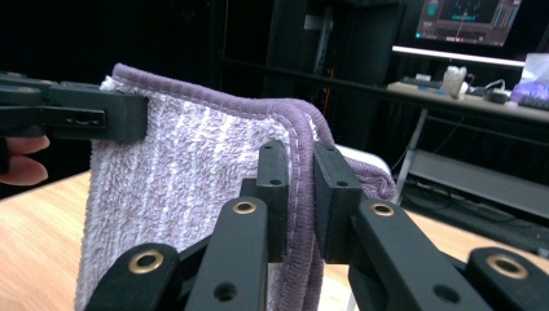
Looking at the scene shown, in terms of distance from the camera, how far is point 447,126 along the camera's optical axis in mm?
1691

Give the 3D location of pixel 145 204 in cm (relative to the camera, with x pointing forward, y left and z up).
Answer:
(14.1, 6.5, -2.5)

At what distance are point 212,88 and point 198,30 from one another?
0.966ft

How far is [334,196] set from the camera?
76mm

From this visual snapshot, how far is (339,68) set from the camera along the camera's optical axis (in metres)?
1.98

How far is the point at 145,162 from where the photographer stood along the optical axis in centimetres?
14.2

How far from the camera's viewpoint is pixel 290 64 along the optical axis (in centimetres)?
164.8

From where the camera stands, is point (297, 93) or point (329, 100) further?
point (329, 100)

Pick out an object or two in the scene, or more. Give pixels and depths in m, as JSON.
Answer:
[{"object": "towel", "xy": [188, 195], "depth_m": 0.128}]

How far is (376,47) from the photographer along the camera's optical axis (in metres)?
1.55

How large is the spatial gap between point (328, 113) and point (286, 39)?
77.5 cm

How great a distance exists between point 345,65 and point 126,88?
197.4cm

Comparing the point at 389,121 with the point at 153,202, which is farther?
the point at 389,121

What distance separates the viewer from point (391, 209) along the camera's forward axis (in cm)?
7.1

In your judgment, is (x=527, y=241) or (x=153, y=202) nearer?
(x=153, y=202)

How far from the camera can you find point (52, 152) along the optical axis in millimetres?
1152

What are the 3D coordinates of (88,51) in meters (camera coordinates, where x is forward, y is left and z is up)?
(1.065, 0.707, 0.397)

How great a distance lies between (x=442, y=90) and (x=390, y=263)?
1.30 meters
